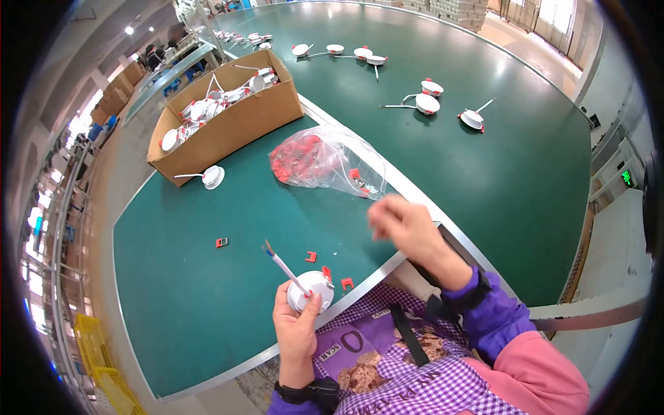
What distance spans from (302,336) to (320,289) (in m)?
0.072

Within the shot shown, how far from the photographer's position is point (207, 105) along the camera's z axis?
23.12 inches

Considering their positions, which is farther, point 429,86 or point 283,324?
point 429,86

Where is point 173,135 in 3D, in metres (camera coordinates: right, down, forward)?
(-0.509, -0.213, 0.489)

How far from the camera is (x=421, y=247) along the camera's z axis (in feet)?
0.812

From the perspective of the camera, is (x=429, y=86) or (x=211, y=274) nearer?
(x=211, y=274)

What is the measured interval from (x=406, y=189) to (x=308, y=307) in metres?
0.296

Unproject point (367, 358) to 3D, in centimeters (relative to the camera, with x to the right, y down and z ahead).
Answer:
(5.6, 28.3, 31.1)

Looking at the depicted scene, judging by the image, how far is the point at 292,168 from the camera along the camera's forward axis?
45.1 cm

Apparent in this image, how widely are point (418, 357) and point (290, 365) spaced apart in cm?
20.8

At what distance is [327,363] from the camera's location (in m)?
0.353

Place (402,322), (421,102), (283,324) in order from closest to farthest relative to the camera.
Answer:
(283,324)
(402,322)
(421,102)

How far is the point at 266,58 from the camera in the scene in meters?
0.628

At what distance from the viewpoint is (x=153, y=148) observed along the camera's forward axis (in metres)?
0.438

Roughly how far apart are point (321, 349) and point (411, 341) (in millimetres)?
194

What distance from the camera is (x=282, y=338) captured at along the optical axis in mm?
243

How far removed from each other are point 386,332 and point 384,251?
6.60 inches

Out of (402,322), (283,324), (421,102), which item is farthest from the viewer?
(421,102)

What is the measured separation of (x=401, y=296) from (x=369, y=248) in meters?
0.173

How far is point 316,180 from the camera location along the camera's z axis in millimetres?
439

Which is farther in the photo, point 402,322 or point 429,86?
point 429,86

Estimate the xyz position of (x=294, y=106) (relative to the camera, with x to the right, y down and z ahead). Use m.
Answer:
(-0.111, -0.254, 0.502)

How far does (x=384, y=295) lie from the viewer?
468 millimetres
